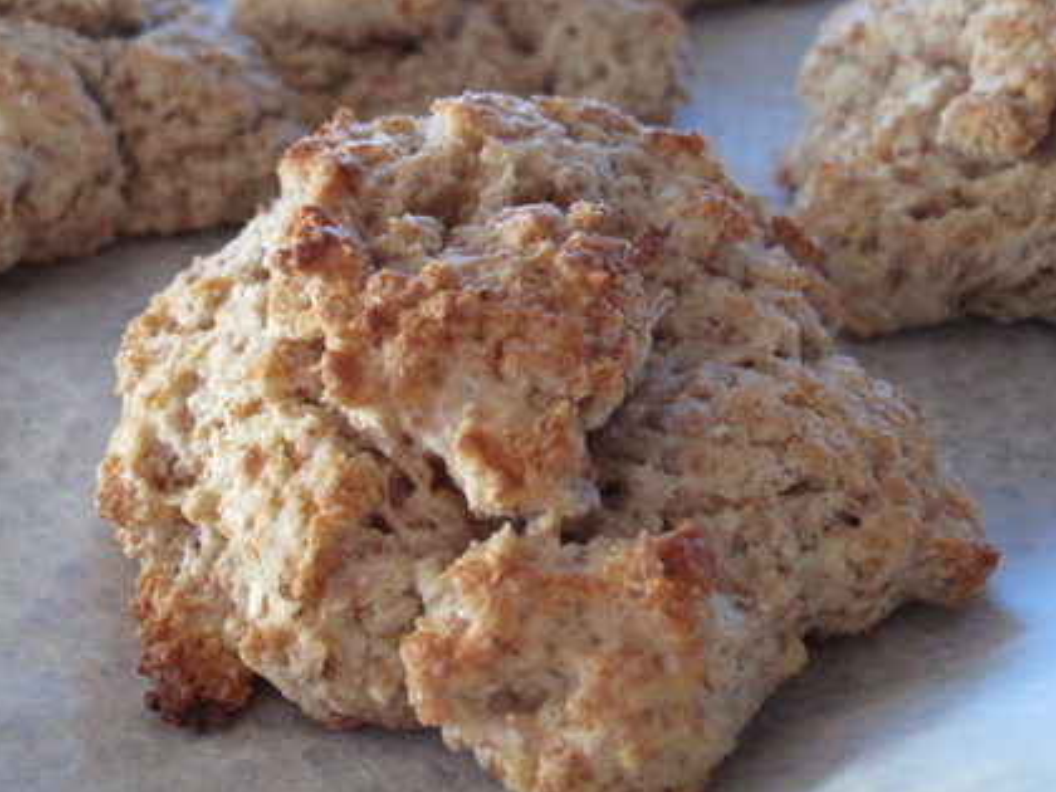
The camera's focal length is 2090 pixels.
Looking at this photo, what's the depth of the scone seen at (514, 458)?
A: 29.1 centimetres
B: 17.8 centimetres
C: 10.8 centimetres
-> B
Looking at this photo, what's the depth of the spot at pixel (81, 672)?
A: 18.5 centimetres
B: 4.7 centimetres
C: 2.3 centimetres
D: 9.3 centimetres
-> A
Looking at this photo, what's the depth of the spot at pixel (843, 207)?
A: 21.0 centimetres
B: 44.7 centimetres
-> A
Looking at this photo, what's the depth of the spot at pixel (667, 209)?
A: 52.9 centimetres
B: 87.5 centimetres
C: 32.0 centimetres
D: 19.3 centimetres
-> D
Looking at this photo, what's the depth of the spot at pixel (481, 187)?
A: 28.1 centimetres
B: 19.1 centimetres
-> B
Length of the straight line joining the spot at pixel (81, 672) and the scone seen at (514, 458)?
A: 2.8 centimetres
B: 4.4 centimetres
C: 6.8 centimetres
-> B
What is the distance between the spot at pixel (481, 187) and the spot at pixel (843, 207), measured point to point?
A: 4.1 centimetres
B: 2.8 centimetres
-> A
